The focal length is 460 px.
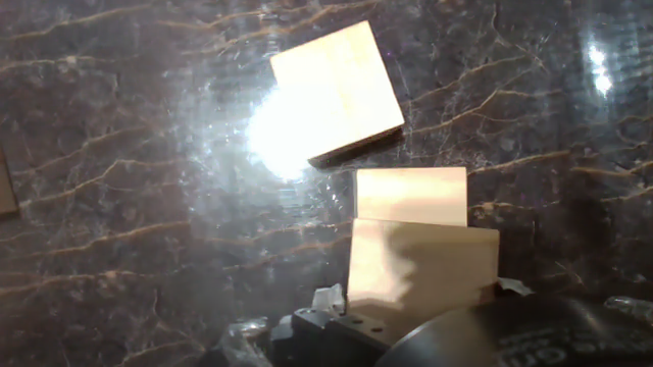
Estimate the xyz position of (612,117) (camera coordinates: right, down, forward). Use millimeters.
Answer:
(186, -46, 309)

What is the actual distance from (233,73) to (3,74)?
0.155 meters

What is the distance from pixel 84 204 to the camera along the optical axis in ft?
1.026

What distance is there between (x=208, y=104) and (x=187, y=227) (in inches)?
3.33

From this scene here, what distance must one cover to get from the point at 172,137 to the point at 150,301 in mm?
112

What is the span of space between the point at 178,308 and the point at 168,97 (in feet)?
0.468

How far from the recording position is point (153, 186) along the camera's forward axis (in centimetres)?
31.2

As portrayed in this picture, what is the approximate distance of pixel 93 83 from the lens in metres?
0.311

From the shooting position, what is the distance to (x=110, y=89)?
1.022 feet

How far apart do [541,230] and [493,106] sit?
8.9cm

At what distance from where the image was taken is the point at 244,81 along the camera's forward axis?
0.311 meters

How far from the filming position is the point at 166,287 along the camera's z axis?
314 mm

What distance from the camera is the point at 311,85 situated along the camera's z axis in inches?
10.01

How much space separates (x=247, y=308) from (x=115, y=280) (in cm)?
9.1

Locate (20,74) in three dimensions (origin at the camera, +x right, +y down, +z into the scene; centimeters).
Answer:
(-21.0, -7.5, 31.2)

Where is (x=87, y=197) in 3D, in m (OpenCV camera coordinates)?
(-0.166, 0.007, 0.313)

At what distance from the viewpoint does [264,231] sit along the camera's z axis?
0.313 meters

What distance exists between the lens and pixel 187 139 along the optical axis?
0.312m
